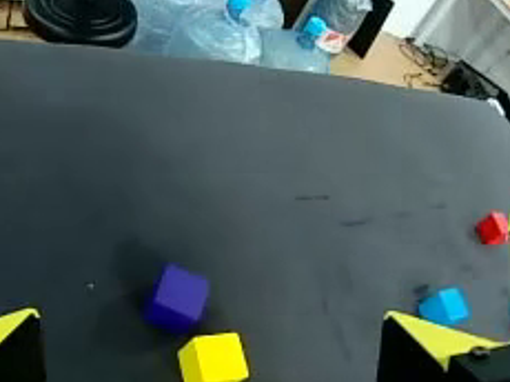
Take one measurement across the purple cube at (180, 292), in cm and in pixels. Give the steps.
True size ≈ 3.8 cm
Edge pixels: (165, 327), (190, 272)
Apparent size = √((190 - 165)² + (327 - 272)²) = 60 px
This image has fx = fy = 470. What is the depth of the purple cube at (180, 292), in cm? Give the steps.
Depth = focal length × true size / apparent size = 470 × 3.8 / 60 = 29.8 cm
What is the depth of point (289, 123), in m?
0.488
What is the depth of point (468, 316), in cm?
40.2
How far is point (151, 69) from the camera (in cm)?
45.5
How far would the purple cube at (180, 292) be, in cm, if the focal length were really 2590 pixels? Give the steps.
Depth = focal length × true size / apparent size = 2590 × 3.8 / 60 = 164.0 cm
